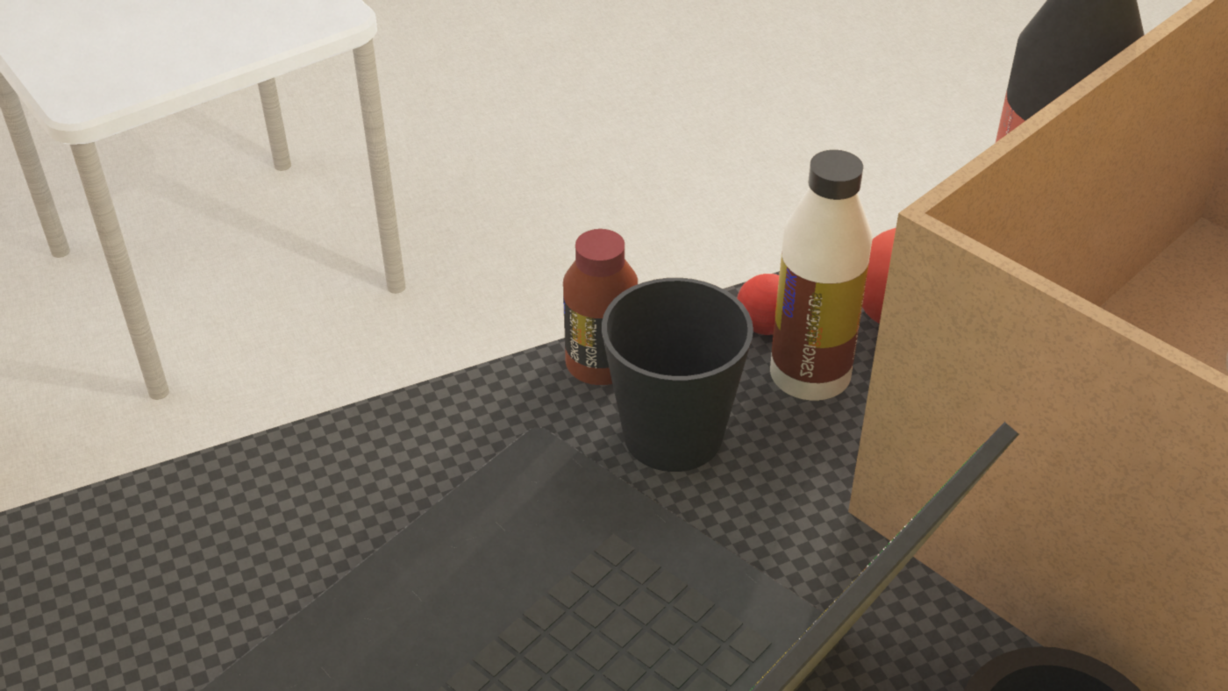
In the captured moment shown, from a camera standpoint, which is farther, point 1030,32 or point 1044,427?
point 1030,32

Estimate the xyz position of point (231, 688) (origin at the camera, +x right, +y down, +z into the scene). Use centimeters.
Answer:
(-19.6, 17.6, 74.5)

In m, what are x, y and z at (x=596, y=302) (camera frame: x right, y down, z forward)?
(-0.011, -0.026, 0.875)

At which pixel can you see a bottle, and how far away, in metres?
[592, 300], 0.875 metres

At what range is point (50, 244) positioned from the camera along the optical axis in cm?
223.1

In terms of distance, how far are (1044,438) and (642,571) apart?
0.753ft

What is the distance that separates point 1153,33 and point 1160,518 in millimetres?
294

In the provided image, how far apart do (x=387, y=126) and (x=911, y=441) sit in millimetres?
1863

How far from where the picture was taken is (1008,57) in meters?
2.655

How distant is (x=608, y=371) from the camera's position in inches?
35.96

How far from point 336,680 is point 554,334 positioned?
1384 mm

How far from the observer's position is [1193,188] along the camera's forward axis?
3.248ft

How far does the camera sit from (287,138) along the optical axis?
97.52 inches

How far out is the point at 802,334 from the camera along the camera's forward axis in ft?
2.875

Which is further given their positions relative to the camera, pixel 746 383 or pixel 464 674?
pixel 746 383

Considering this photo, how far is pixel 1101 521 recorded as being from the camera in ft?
2.291

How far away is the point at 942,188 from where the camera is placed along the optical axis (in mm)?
708

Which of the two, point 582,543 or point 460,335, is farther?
point 460,335
